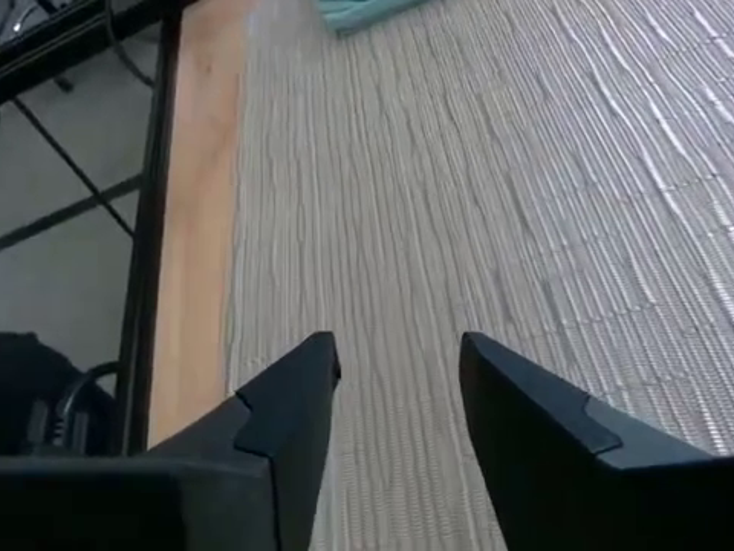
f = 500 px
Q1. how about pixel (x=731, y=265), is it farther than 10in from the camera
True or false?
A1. false

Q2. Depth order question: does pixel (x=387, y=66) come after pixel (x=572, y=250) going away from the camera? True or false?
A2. true

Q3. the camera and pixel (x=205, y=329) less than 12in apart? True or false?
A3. true

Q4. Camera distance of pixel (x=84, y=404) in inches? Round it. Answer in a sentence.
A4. The distance between the lens and pixel (x=84, y=404) is 9in.

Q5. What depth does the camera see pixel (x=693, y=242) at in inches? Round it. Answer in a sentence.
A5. The camera is separated from pixel (x=693, y=242) by 7in.

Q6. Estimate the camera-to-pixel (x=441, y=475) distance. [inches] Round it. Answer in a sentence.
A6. The estimated depth of pixel (x=441, y=475) from the camera is 6in.

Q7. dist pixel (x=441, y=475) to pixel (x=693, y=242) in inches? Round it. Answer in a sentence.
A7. The 3D distance between pixel (x=441, y=475) and pixel (x=693, y=242) comes to 5in.

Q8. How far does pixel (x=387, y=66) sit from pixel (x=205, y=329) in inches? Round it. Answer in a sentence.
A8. The Euclidean distance from pixel (x=205, y=329) to pixel (x=387, y=66) measures 7in.

